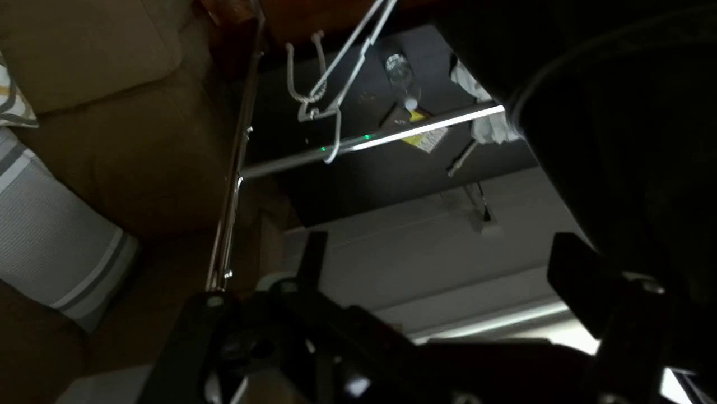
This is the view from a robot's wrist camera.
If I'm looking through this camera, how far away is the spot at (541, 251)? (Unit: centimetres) 155.6
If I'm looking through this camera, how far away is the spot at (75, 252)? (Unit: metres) 1.142
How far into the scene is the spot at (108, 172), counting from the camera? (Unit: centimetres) 115.3
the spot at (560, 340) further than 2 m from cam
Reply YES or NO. NO
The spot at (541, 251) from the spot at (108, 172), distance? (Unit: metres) 1.472
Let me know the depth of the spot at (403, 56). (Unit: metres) 1.037
